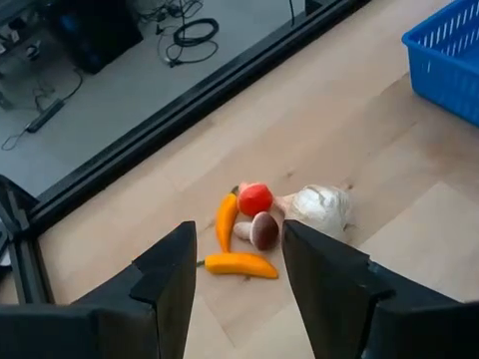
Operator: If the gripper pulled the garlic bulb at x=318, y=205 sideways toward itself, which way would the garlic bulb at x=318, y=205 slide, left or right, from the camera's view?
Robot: left
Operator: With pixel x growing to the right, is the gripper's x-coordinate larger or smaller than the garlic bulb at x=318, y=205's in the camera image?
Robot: smaller
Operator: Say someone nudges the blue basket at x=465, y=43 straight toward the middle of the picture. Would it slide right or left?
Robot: left
